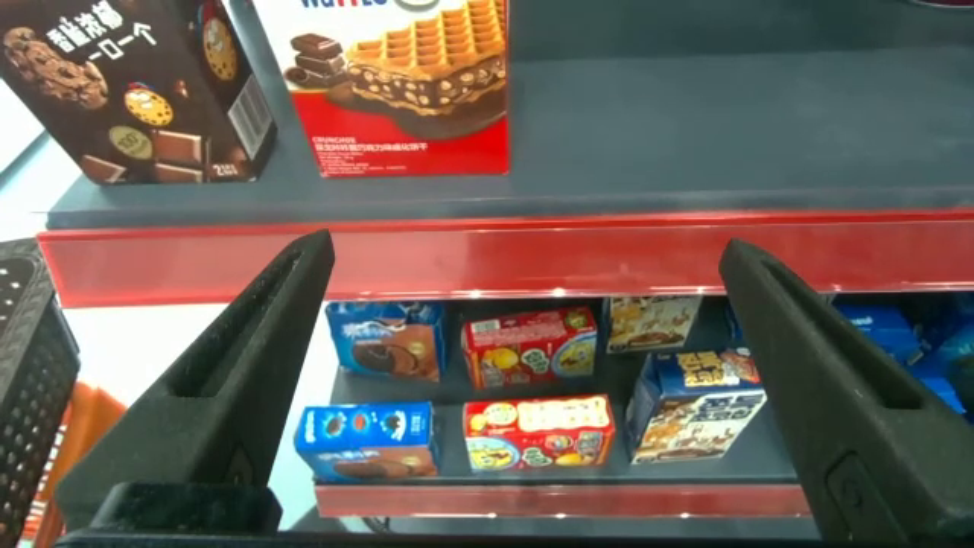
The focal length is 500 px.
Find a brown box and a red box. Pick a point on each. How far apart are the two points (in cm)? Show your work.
Brown box: pixel (137, 84), depth ≈ 21.2 cm
Red box: pixel (405, 76), depth ≈ 20.9 cm
Difference in the image plane ≈ 11.5 cm
Depth difference = 21.2 - 20.9 = 0.3 cm
Distance = √(difference in the image plane² + depth difference²) = √(11.5² + 0.3²) = 11.5 cm
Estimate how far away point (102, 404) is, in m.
0.34
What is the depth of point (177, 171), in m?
0.24
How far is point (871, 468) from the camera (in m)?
0.07
